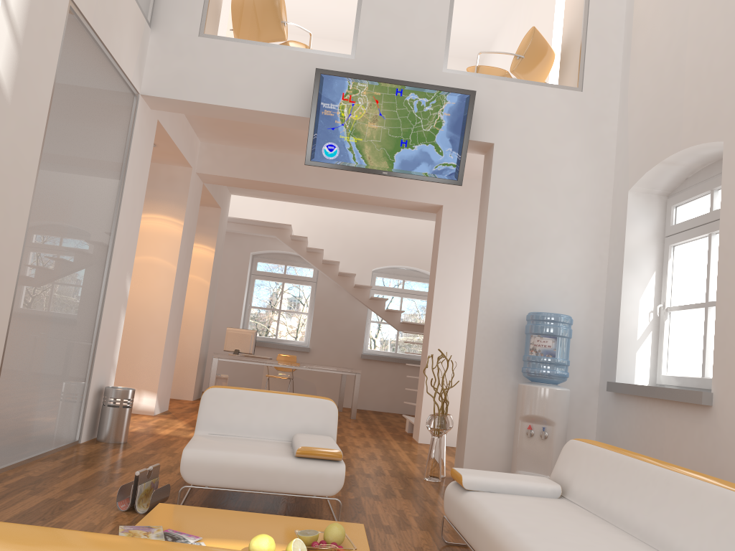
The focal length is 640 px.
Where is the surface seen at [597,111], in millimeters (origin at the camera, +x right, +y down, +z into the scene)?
(2105, -1500, 5823)

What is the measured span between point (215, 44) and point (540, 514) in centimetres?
470

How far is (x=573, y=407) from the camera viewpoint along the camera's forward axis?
549 cm

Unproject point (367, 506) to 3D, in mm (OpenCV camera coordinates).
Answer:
(-2, 1515, 4179)

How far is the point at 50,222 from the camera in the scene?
4178mm

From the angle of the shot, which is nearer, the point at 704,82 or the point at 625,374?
the point at 704,82

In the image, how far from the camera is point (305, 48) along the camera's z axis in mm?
5712

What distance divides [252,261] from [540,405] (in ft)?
26.6

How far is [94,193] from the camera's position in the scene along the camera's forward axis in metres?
4.85

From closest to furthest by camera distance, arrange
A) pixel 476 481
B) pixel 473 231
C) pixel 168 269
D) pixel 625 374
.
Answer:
pixel 476 481 → pixel 625 374 → pixel 168 269 → pixel 473 231

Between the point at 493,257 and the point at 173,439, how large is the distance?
337 cm

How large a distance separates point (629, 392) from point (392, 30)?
3.70 m

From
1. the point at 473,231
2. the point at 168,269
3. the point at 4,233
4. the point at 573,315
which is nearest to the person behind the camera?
the point at 4,233

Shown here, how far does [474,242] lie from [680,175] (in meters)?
3.23

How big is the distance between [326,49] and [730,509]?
483 cm

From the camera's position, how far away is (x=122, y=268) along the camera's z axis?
5.66 metres

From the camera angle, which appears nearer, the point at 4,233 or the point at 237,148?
the point at 4,233

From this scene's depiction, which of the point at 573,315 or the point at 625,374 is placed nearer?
the point at 625,374

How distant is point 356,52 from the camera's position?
226 inches

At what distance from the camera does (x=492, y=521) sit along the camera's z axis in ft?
8.93

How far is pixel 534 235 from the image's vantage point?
5.64 m

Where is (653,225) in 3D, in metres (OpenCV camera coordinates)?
(2.43, -0.42, 5.41)

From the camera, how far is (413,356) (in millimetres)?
12168
